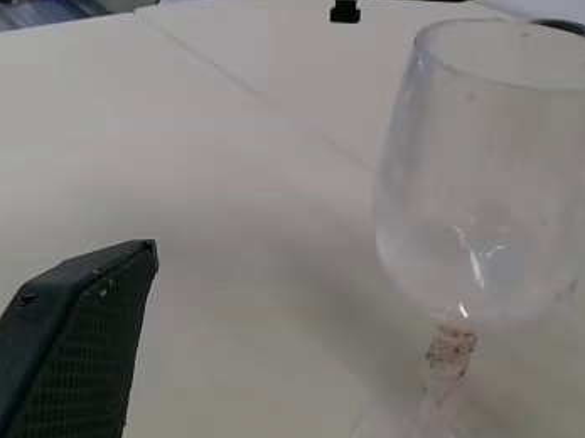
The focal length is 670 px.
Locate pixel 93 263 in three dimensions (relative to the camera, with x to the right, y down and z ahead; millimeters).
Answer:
(-26, 6, 88)

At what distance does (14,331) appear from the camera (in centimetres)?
7.2

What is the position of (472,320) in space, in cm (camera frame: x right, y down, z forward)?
(5.1, 2.9, 18.8)

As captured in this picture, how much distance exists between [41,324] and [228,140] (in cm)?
42.1

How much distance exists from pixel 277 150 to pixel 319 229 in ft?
0.336

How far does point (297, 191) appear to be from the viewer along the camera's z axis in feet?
1.417

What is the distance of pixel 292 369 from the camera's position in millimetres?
304

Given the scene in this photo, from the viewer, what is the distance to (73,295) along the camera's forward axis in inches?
3.00

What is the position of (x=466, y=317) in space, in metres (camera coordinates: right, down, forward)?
(0.049, 0.028, 0.188)

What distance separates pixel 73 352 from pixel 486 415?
0.247 m

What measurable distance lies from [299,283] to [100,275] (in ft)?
0.892

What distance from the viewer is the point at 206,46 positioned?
2.117 ft

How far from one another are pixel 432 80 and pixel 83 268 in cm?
10.6

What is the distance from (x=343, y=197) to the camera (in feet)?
1.403

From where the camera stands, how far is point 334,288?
35.2 centimetres

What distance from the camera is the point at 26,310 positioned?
7.5 centimetres

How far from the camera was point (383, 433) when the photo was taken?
0.909 feet

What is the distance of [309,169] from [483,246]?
285 mm
